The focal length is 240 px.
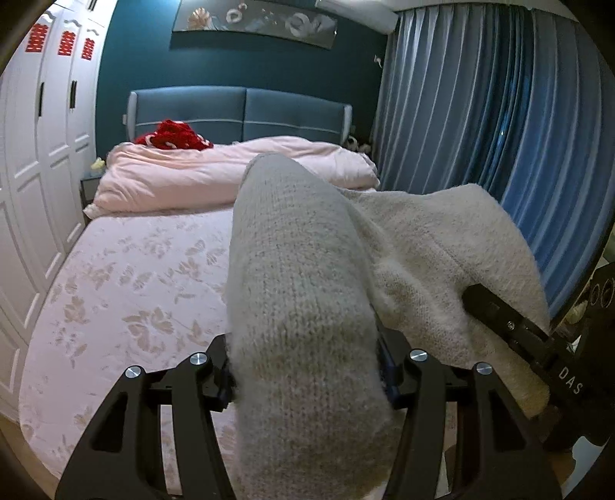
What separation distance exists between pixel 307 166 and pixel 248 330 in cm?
135.9

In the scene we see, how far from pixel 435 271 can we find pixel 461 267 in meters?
0.022

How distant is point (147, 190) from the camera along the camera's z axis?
820 mm

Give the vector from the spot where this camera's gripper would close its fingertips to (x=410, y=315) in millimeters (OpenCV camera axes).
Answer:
(65, 6, 5)

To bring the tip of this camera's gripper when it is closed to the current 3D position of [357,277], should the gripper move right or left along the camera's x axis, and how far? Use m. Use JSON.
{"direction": "right", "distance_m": 0.025}

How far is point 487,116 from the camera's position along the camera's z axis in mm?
986

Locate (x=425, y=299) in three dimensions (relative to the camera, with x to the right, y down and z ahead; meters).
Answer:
(0.078, 0.032, 0.140)

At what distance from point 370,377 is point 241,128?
1890 mm

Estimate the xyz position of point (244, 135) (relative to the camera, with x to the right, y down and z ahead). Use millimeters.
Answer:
(-482, -885, 1627)

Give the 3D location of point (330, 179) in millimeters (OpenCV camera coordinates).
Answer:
(140, -433, 1378)

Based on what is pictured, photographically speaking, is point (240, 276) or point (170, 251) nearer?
point (240, 276)

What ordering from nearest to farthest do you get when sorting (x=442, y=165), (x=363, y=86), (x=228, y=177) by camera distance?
(x=228, y=177), (x=442, y=165), (x=363, y=86)

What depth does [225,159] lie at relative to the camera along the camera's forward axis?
1154 mm

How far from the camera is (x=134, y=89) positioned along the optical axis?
111.9 cm

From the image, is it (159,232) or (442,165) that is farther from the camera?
(442,165)

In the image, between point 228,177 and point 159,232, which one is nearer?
point 159,232

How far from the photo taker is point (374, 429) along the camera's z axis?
0.219ft

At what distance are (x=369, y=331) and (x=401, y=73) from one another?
93.26 inches

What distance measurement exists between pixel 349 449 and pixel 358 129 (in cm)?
241.6

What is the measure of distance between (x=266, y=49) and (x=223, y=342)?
2164mm

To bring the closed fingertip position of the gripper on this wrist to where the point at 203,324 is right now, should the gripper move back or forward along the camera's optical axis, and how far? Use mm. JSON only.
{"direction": "forward", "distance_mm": 358}

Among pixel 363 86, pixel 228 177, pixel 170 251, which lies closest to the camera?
pixel 170 251

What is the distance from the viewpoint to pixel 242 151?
1270 mm

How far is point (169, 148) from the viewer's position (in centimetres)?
107.8

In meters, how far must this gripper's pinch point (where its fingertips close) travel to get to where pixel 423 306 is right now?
0.076

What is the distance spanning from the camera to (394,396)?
0.229 feet

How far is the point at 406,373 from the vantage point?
0.251 feet
